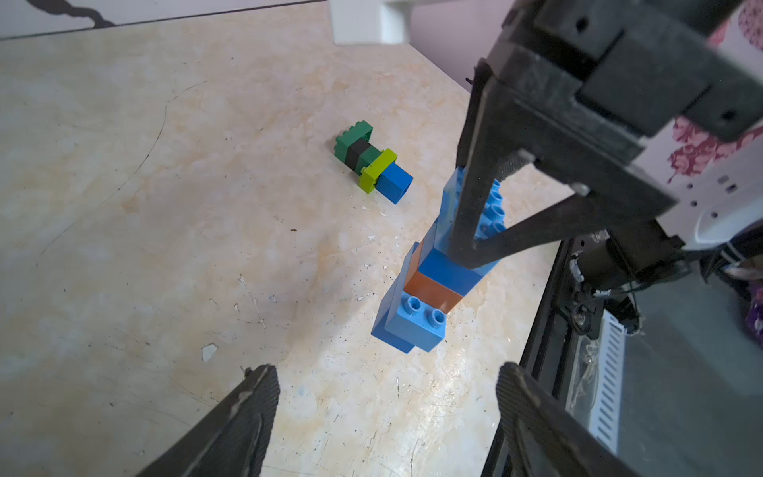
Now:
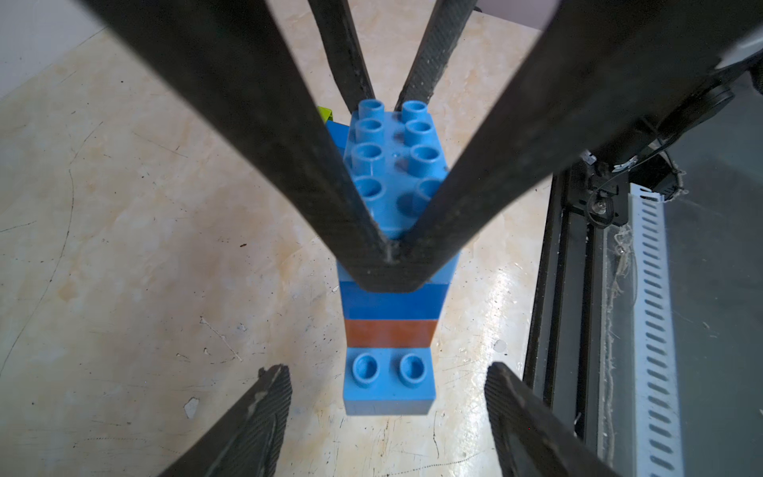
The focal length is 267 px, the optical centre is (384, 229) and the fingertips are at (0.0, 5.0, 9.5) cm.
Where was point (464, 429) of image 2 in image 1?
[438, 464]
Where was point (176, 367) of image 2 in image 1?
[206, 310]
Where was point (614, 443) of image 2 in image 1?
out of view
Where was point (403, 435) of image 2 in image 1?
[385, 449]
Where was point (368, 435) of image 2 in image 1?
[356, 438]
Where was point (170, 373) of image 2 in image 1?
[199, 314]
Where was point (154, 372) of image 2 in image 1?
[185, 307]
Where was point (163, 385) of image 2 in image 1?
[189, 322]
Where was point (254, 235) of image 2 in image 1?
[305, 226]
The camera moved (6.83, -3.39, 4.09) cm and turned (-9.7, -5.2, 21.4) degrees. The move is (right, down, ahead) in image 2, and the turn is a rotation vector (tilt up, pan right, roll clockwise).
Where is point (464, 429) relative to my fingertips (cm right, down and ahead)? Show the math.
Match in image 1: (438, 464)
Lens distortion: small
Without the rotation = (438, 464) rotated by (9.7, 5.2, -21.4) degrees = (524, 365)
Shift in y = 365 - 429 = -64 px
Pixels from centre = 365 - 229 = 136 px
Depth = (focal length × move down - pixels from centre × move ahead) / shift = (267 × (-3.39) - 136 × 4.09) / (-64) = (-905.13 - 556.24) / (-64) = -1461.37 / (-64) = 22.8 cm
Right of the camera ≈ 6.9 cm
Down from the camera ≈ 16.1 cm
From the fingertips = (right, down, depth) - fingertips = (6.9, 16.1, 22.8) - (0.0, 5.0, 9.5) = (6.9, 11.1, 13.3) cm
Would the fingertips close on that exact spot? no
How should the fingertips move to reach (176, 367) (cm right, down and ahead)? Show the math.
Match in image 1: (206, 310)
Lens distortion: small
Without the rotation = (206, 310) rotated by (9.7, 5.2, -21.4) degrees = (276, 310)
Shift in x = 276 - 176 = 100 px
Pixels from centre = 276 - 384 = -108 px
Depth = (focal length × move right - pixels from centre × move ahead) / shift = (267 × 6.83 - (-108) × 4.09) / 100 = (1823.61 - (-441.72)) / 100 = 2265.33 / 100 = 22.7 cm
Right of the camera ≈ -17.7 cm
Down from the camera ≈ 11.0 cm
From the fingertips = (right, down, depth) - fingertips = (-17.7, 11.0, 22.7) - (0.0, 5.0, 9.5) = (-17.7, 6.0, 13.2) cm
Would the fingertips close on that exact spot? no
